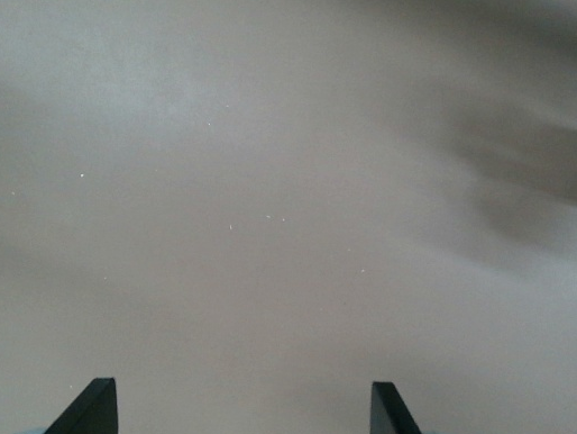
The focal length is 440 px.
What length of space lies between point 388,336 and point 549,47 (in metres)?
0.449

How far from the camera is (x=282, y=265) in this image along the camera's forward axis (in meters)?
0.609

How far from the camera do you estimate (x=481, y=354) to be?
61.5 centimetres

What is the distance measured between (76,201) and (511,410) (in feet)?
2.259

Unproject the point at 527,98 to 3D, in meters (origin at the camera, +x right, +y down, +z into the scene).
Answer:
(0.324, -0.160, 0.601)

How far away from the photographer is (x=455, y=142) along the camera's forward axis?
0.603 meters

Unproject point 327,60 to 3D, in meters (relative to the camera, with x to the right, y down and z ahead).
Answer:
(0.052, -0.212, 0.599)

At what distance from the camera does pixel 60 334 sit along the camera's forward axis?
2.006ft

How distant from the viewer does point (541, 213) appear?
0.607m

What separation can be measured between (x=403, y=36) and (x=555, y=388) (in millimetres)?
539

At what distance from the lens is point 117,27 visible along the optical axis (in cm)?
59.6

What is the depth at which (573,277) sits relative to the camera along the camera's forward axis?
611 mm

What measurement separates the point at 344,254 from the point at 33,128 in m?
0.470

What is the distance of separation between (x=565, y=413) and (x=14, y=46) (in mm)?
935

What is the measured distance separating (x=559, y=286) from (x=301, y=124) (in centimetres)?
42.6

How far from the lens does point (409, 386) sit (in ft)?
2.021

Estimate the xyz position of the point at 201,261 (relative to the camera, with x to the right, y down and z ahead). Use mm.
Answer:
(-123, 63, 608)

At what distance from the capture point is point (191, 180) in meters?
0.604
